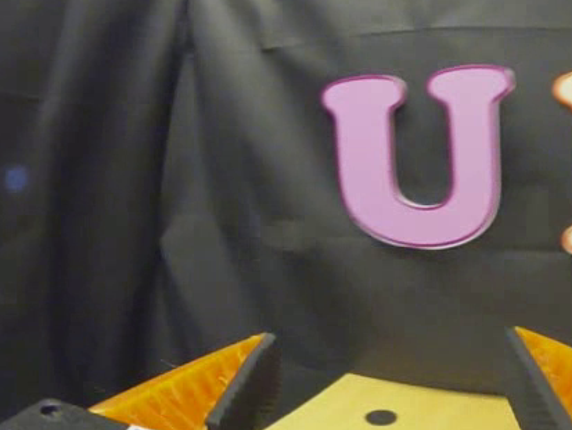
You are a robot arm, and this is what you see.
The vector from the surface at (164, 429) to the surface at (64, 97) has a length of 753 mm.
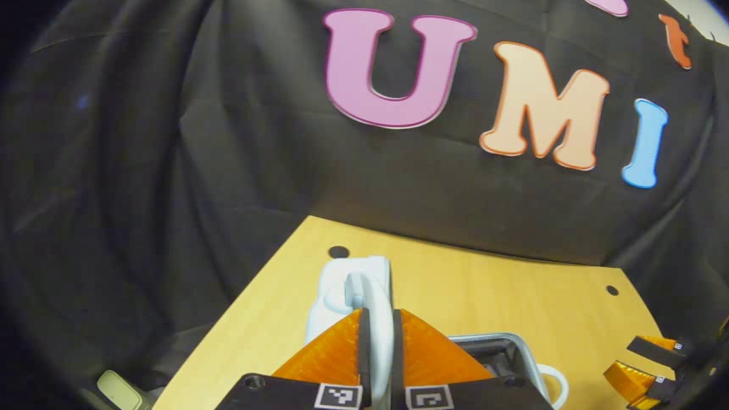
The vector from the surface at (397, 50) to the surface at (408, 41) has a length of 30 mm.
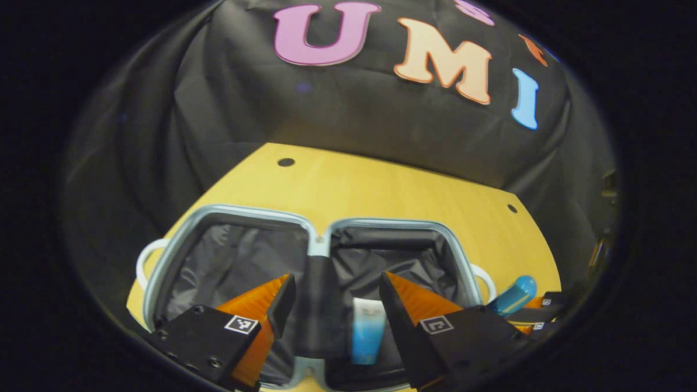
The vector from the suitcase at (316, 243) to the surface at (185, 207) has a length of 716 mm.
